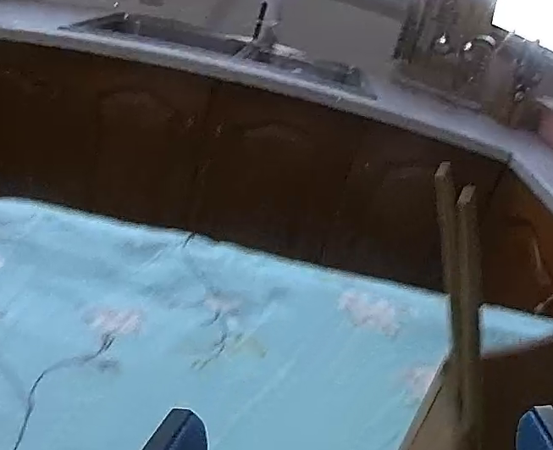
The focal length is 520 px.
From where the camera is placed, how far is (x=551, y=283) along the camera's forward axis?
87.0cm

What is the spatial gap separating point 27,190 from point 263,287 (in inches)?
41.08

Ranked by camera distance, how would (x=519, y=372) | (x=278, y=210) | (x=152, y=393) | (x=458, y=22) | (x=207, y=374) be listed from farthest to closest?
(x=458, y=22) → (x=278, y=210) → (x=207, y=374) → (x=152, y=393) → (x=519, y=372)

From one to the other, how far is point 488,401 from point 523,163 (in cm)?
102.2

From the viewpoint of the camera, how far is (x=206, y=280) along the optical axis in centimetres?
48.0

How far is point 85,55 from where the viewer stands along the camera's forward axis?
44.70 inches

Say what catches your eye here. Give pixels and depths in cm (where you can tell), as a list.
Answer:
- kitchen counter (467,120)
- sink (222,48)
- floral blue cloth (86,366): 35.3 cm

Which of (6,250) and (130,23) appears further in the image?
(130,23)

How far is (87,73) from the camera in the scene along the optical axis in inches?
45.43

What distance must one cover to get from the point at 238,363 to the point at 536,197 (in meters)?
0.849

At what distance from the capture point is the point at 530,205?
1018mm

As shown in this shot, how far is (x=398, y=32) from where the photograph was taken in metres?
1.600

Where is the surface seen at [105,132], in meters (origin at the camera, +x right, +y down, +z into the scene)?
(-0.419, -0.228, 1.218)

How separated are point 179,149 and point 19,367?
936mm

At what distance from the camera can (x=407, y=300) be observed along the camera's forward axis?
0.535m

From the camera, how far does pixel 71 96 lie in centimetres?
117.9

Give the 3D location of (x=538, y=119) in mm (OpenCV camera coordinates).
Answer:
(830, -362, 1519)

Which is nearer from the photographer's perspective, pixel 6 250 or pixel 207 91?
pixel 6 250
